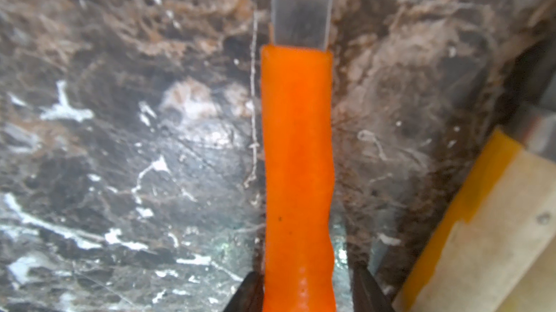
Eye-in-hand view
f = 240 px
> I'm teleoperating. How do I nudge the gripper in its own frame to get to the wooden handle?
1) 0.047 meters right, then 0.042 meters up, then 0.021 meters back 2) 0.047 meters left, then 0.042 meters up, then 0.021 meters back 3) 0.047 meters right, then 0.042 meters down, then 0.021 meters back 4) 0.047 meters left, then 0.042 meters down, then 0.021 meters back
1
